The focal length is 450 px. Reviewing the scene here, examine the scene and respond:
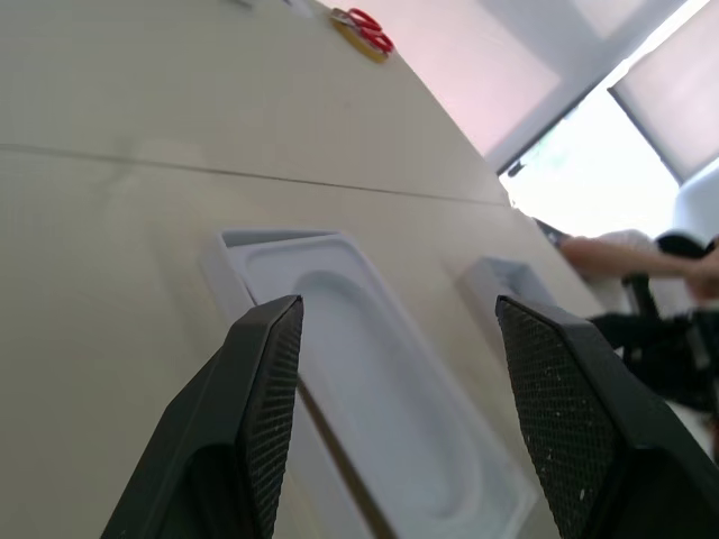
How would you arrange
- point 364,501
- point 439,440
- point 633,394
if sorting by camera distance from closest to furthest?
point 633,394 → point 364,501 → point 439,440

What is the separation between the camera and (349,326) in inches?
9.55

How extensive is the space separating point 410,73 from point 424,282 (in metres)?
0.566

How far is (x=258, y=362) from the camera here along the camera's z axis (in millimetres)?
70

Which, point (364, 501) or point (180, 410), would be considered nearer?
point (180, 410)

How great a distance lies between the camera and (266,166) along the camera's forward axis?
294 mm

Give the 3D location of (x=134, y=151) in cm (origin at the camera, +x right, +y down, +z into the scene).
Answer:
(-11.5, -6.2, 22.6)

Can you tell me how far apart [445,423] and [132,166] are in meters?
0.209

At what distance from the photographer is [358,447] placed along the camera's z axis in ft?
0.633

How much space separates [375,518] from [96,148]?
20.8 cm

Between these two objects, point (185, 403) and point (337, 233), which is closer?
point (185, 403)

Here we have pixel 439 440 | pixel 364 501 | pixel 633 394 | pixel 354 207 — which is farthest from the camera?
pixel 354 207

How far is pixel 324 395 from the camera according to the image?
7.89 inches

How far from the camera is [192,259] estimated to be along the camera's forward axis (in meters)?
0.204

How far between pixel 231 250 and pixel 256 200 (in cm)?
5.5

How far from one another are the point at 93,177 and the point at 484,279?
29.6 cm

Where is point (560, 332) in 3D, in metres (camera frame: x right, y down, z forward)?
(0.034, 0.010, 0.075)

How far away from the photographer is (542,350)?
3.18 inches

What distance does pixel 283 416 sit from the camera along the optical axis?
0.078 m

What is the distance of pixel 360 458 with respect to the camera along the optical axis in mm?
189

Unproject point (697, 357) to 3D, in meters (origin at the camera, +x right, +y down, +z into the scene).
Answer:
(0.184, 0.047, 0.240)

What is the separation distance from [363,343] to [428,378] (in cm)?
4.6

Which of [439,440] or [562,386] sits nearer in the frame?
[562,386]
